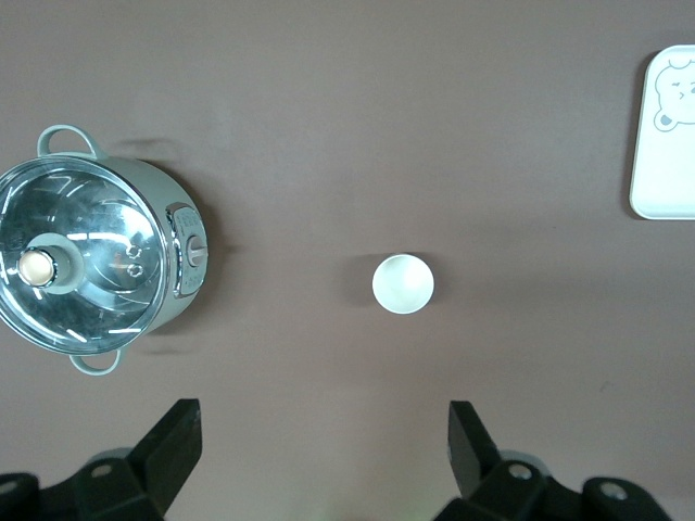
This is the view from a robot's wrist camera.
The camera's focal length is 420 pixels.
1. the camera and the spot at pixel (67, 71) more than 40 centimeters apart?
yes
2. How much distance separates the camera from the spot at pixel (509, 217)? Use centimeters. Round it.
about 59 centimeters
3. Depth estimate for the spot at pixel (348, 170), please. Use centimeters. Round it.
about 60 centimeters
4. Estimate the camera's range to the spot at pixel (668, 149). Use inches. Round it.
about 22 inches
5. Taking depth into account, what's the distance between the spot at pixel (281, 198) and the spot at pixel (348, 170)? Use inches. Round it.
about 4 inches
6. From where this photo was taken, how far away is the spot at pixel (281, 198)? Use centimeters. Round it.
about 61 centimeters
